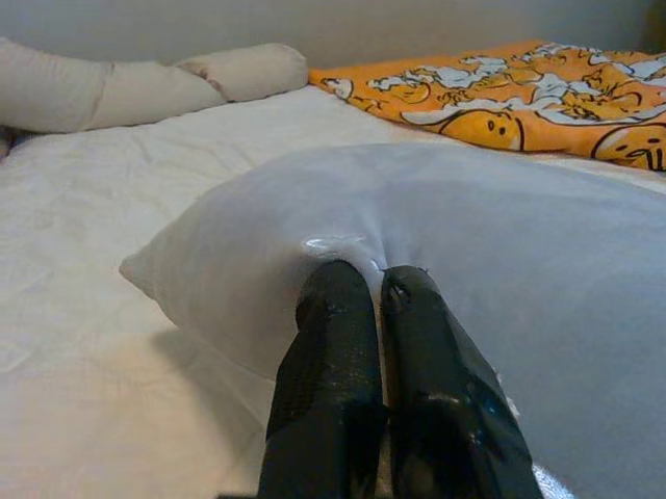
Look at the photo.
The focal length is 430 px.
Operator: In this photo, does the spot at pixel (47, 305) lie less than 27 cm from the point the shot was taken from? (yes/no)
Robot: No.
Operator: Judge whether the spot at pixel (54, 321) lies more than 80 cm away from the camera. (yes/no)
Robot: No.
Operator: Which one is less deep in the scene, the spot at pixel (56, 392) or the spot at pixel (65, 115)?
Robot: The spot at pixel (56, 392).
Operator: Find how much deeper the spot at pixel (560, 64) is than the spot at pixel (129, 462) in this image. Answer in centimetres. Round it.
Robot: 80 cm.
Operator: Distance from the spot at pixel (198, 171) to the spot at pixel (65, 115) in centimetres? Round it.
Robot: 40 cm.
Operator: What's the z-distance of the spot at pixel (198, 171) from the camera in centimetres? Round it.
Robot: 70 cm.
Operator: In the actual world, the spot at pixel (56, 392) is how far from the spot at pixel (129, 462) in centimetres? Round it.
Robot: 10 cm.
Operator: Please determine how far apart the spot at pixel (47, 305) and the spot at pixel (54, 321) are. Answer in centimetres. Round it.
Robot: 3 cm.
